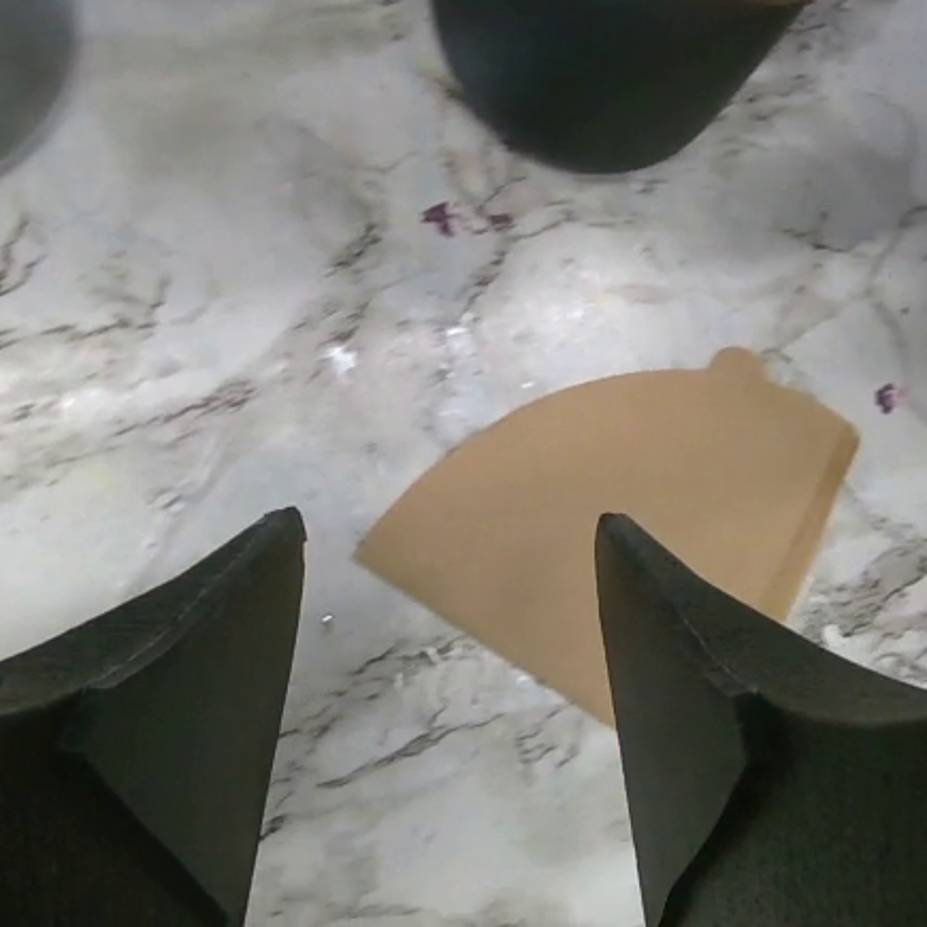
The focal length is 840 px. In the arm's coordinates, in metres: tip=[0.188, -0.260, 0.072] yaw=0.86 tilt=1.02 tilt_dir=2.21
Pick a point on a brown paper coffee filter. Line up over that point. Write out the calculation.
Brown paper coffee filter: at (723, 459)
Where the gripper would land: (373, 527)
Gap right in the picture ~ 0.102 m
Gap up in the picture ~ 0.019 m
Picture right, in the arm's axes = (cos(yaw), sin(yaw)) = (cos(0.86), sin(0.86)) = (0.652, 0.758)
Picture up, in the arm's axes = (-sin(yaw), cos(yaw)) = (-0.758, 0.652)
Move = gap right * picture right + gap up * picture up = 0.102 * (0.652, 0.758) + 0.019 * (-0.758, 0.652) = (0.052, 0.090) m
New position = tip + move = (0.188, -0.260) + (0.052, 0.090) = (0.240, -0.170) m
Distance to move = sqrt(0.052**2 + 0.090**2) = 0.104 m
Lined up before the move (within 0.02 m)? 0.104 >= 0.02, so no
